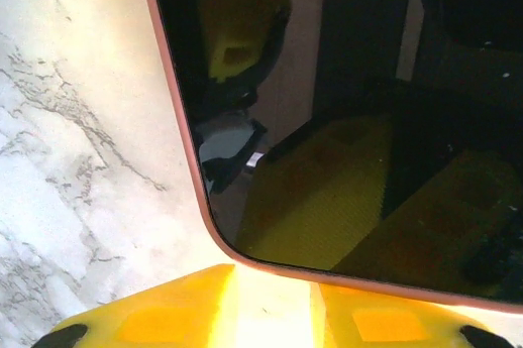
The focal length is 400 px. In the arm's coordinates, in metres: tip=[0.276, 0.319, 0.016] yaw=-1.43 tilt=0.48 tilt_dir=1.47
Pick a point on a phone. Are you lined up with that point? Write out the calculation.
Phone: at (437, 185)
Spot straight below the gripper: (284, 274)
Offset right in the image ~ 0.032 m
Offset up in the image ~ 0.034 m
Image right, in the arm's axes = (cos(yaw), sin(yaw)) = (cos(-1.43), sin(-1.43)) = (0.140, -0.990)
Image up, in the arm's axes = (-sin(yaw), cos(yaw)) = (0.990, 0.140)
Move = offset right * image right + offset up * image up = 0.032 * (0.140, -0.990) + 0.034 * (0.990, 0.140) = (0.038, -0.027) m
Target = tip + move = (0.276, 0.319) + (0.038, -0.027) = (0.314, 0.292) m
Distance to move = sqrt(0.038**2 + (-0.027)**2) = 0.047 m
Lined up (within 0.02 m)? 0.047 >= 0.02, so no
